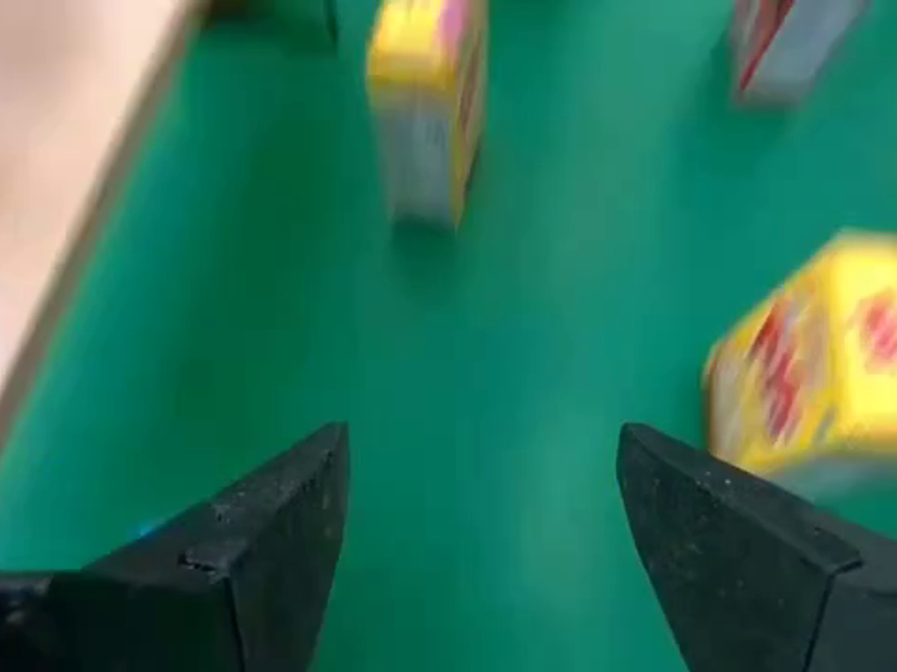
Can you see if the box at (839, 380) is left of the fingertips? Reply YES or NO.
NO
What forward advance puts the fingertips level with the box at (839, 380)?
0.092 m
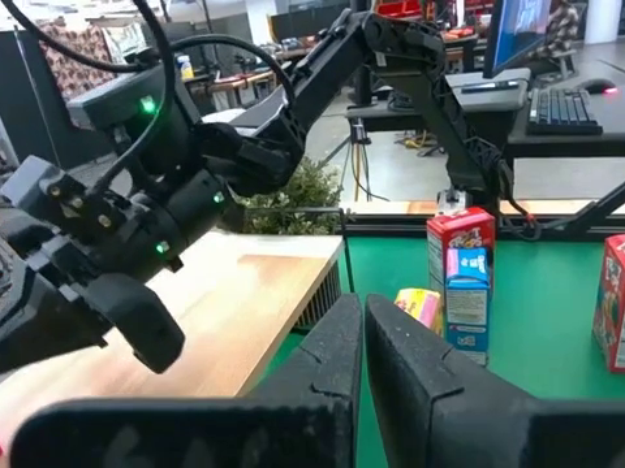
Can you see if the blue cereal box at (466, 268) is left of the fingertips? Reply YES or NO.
NO
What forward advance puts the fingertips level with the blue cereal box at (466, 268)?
0.285 m
